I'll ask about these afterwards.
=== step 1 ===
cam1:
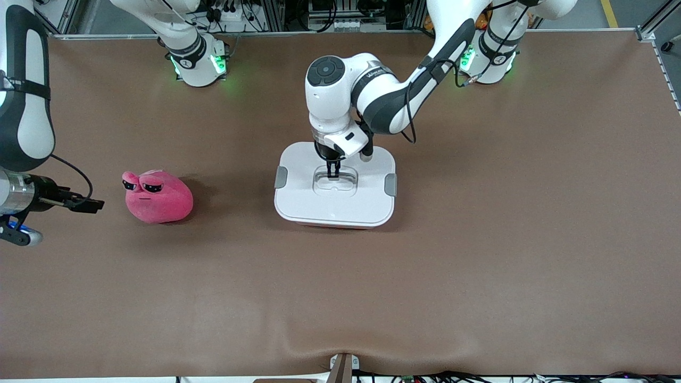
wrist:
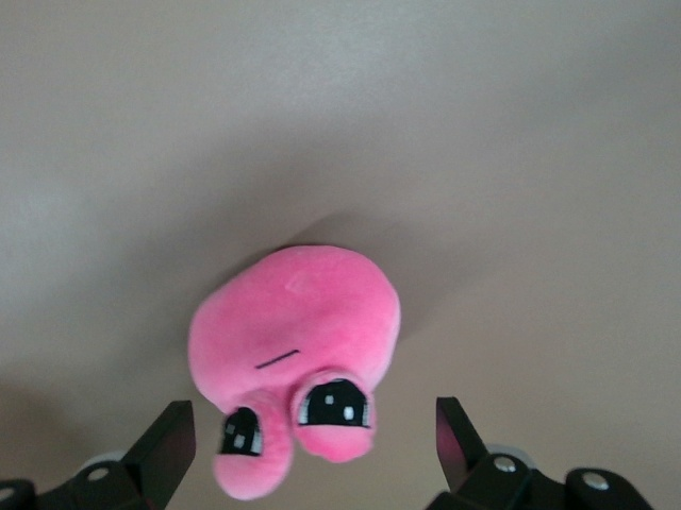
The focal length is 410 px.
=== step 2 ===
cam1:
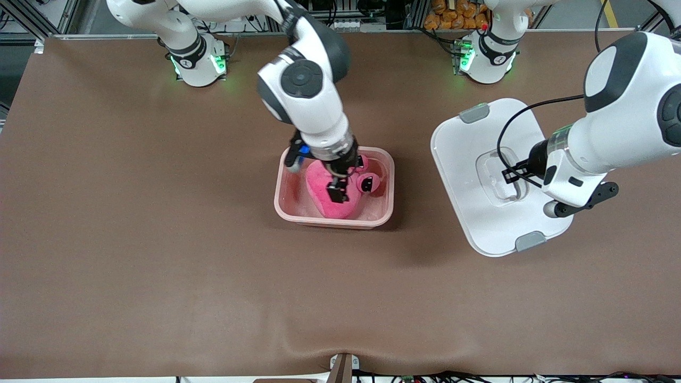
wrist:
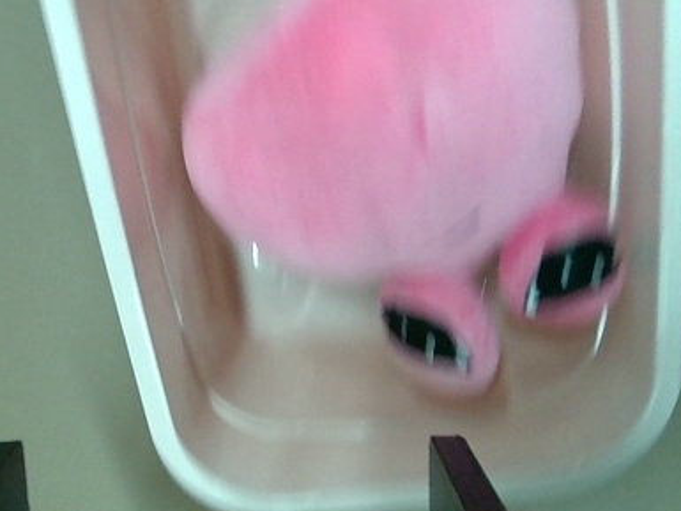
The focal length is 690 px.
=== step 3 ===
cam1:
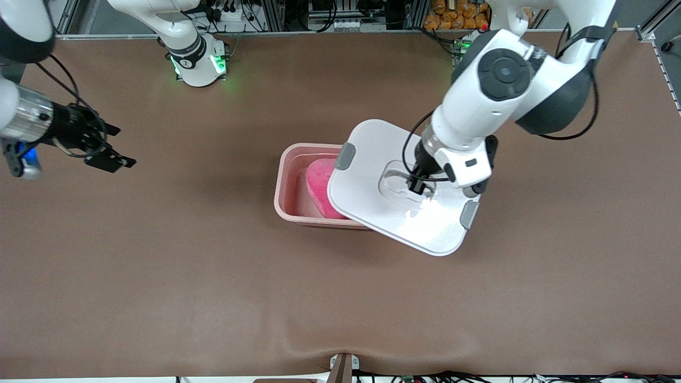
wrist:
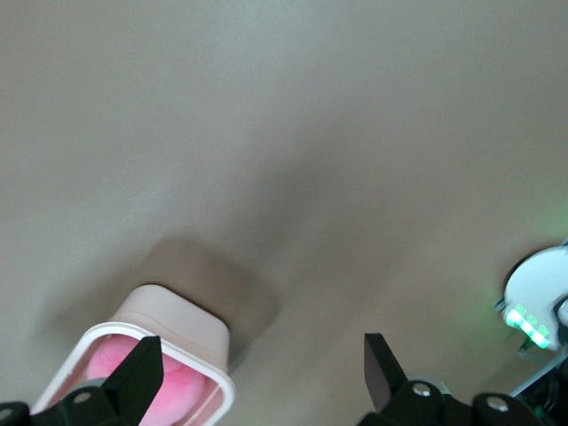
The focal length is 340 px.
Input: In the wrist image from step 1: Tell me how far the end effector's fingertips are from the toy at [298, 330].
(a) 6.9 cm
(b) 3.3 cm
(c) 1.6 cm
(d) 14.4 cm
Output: d
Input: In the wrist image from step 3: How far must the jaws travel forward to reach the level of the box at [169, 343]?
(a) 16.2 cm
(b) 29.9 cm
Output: b
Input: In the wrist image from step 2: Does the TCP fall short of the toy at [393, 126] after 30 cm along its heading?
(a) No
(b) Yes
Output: a
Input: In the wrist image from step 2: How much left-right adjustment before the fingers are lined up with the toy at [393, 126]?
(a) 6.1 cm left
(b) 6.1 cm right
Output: b
